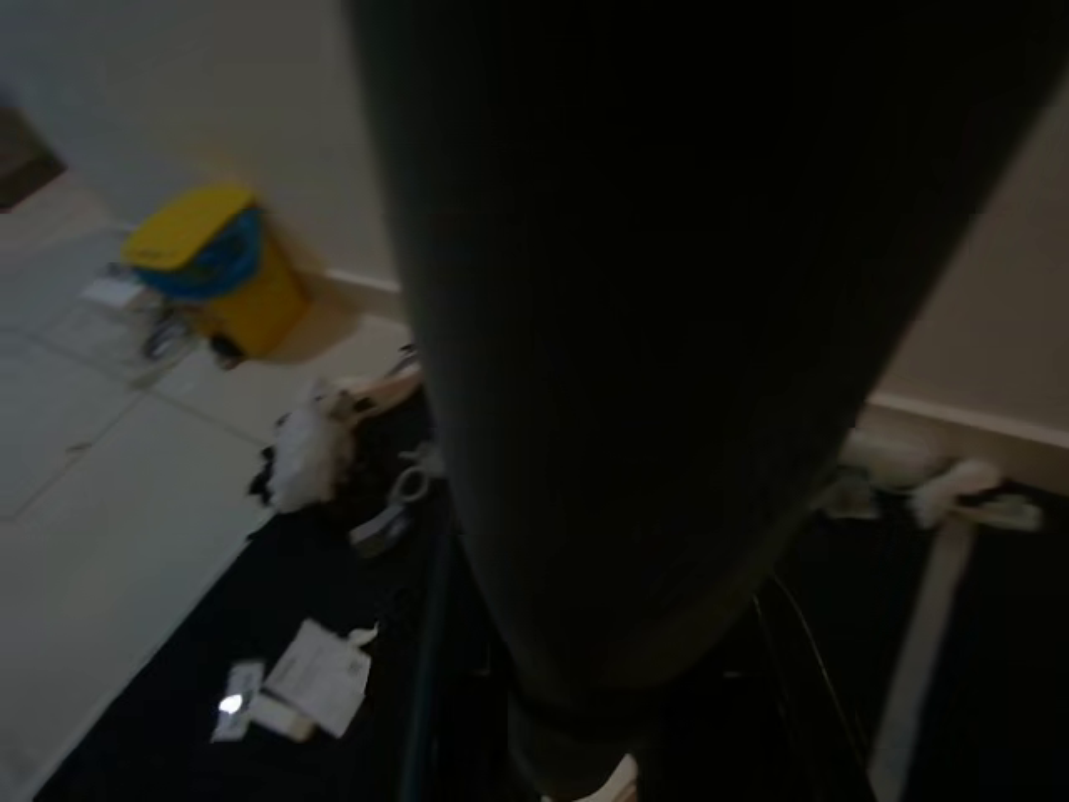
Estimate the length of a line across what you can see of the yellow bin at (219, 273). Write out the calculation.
Real size ≈ 17.3 cm
Endpoints: (188, 306), (264, 229)
Apparent size = √((264 - 188)² + (306 - 229)²) = 108 px
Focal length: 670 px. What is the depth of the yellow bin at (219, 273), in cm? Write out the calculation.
Depth = focal length × real size / apparent size = 670 × 17.3 / 108 = 107.3 cm
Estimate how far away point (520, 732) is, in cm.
7.7
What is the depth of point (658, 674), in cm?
6.9
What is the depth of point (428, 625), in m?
0.068
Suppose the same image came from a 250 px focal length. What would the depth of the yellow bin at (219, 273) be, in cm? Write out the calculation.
Depth = focal length × real size / apparent size = 250 × 17.3 / 108 = 40.0 cm
